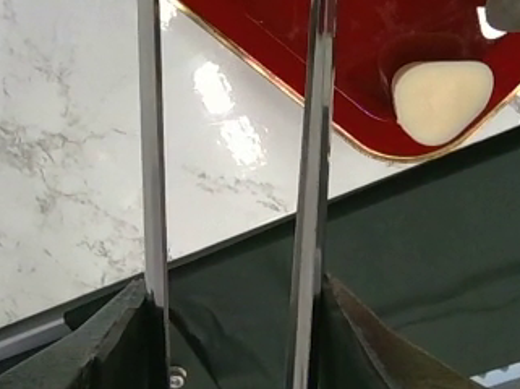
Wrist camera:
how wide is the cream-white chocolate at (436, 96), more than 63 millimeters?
nope
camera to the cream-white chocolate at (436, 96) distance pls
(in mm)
about 220 millimeters
